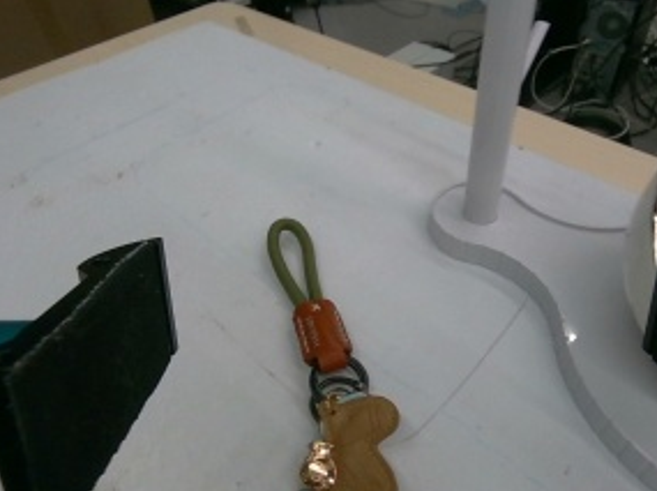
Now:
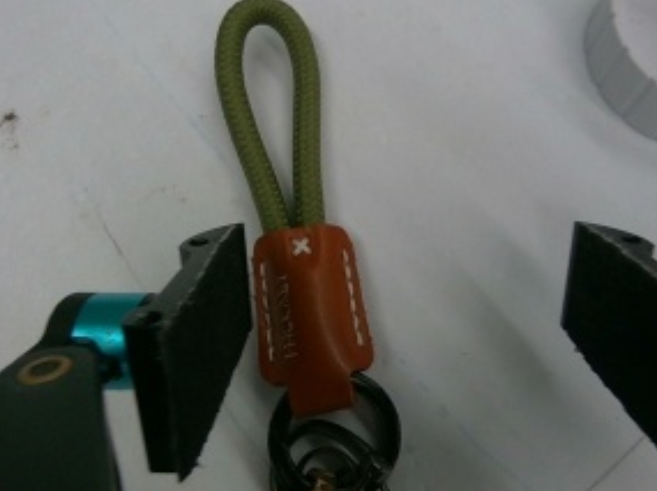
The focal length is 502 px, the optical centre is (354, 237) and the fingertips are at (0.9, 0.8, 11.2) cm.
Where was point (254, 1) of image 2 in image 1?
[283, 220]
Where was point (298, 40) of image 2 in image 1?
[302, 234]
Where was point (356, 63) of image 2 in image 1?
[328, 243]
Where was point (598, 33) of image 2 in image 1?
[430, 223]
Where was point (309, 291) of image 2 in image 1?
[322, 323]
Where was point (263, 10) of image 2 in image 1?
[287, 223]
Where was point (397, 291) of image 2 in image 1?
[359, 328]
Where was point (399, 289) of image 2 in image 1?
[360, 327]
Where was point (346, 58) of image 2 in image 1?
[324, 242]
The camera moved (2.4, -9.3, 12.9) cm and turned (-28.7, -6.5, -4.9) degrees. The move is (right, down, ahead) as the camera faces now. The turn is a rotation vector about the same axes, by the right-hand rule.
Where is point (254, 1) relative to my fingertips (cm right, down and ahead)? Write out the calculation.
Match in image 1: (283, 220)
Lens distortion: small
With the camera's turn undone = (283, 220) rotated by (28.7, 6.5, 4.9) degrees = (349, -63)
Shift in x = 349 - 254 = 95 px
Pixels from centre = 349 - 354 = -5 px
Depth = (focal length × move right - pixels from centre × move ahead) / shift = (502 × 2.4 - (-5) × 12.9) / 95 = (1204.8 - (-64.5)) / 95 = 1269.3 / 95 = 13.4 cm
Right of the camera = (x - centre x) × depth / focal length = (254 - 354) × 13.4 / 502 = -2.7 cm
Down from the camera = (y - centre y) × depth / focal length = (1 - 237) × 13.4 / 502 = -6.3 cm
From the fingertips = (right, down, depth) - fingertips = (-2.7, -6.3, 13.4) - (0.9, 0.8, 11.2) = (-3.6, -7.1, 2.2) cm
Would closing now pinch that exact spot? no
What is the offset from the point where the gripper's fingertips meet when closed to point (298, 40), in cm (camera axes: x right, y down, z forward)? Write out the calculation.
Match in image 1: (302, 234)
Lens distortion: small
With the camera's turn undone = (302, 234) rotated by (28.7, 6.5, 4.9) degrees = (370, -44)
Shift in y = -44 - 40 = -84 px
Pixels from centre = -44 - 237 = -281 px
Depth = (focal length × move down - pixels from centre × move ahead) / shift = (502 × (-9.3) - (-281) × 12.9) / (-84) = (-4668.6 - (-3624.9)) / (-84) = -1043.7 / (-84) = 12.4 cm
Right of the camera = (x - centre x) × depth / focal length = (298 - 354) × 12.4 / 502 = -1.4 cm
Down from the camera = (y - centre y) × depth / focal length = (40 - 237) × 12.4 / 502 = -4.9 cm
From the fingertips = (right, down, depth) - fingertips = (-1.4, -4.9, 12.4) - (0.9, 0.8, 11.2) = (-2.3, -5.7, 1.2) cm
Would closing now pinch that exact spot? no
